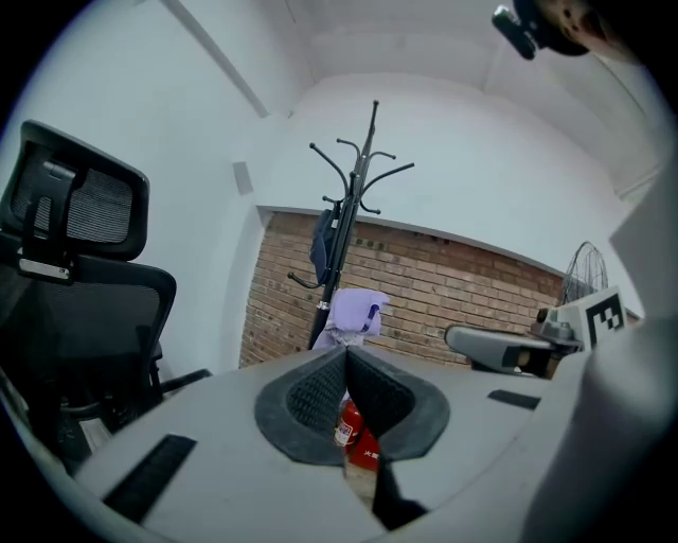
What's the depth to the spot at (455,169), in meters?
0.713 m

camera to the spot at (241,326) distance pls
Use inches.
41.9 in

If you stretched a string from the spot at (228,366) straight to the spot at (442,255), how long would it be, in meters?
1.676 m

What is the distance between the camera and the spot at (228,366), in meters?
0.969 m

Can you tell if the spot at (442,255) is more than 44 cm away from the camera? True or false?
true

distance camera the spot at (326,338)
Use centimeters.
41.4 cm

